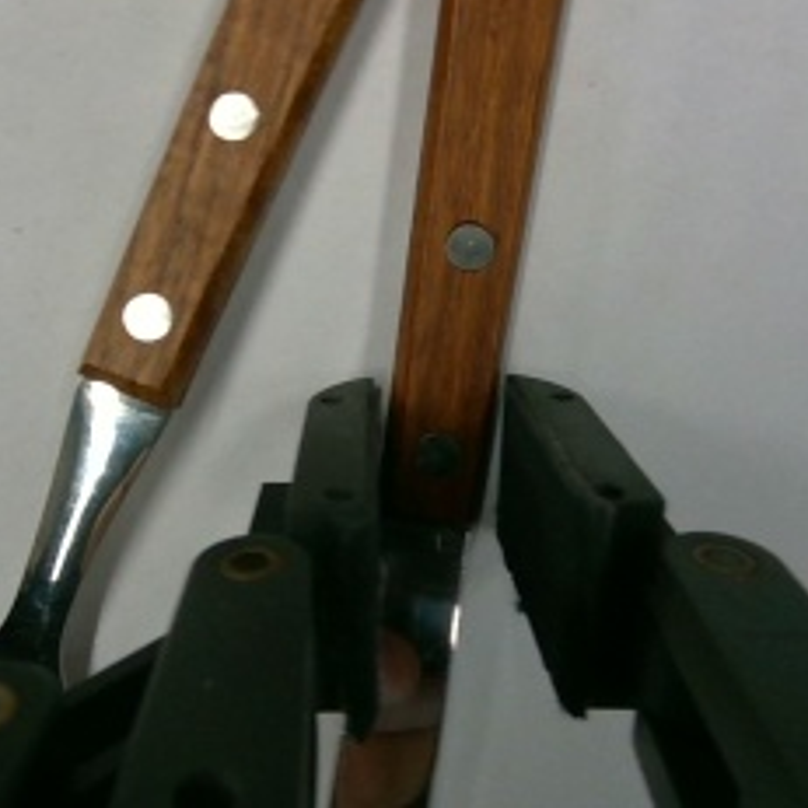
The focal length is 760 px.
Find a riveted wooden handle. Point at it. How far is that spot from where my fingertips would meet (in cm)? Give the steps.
Where the fingertips would meet: at (445, 431), depth ≈ 11.2 cm
Riveted wooden handle: at (292, 5), depth ≈ 9.2 cm
Forward = object depth - fingertip depth = 9.2 - 11.2 = -2.0 cm
Right of the fingertips ≈ -2.1 cm
Down from the fingertips ≈ -5.3 cm
Distance = sqrt(forward^2 + right^2 + down^2) = sqrt((-2.0)^2 + (-2.1)^2 + (-5.3)^2) = 6.0 cm
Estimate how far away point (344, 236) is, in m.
0.10
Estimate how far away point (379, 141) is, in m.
0.10
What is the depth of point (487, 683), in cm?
10.9
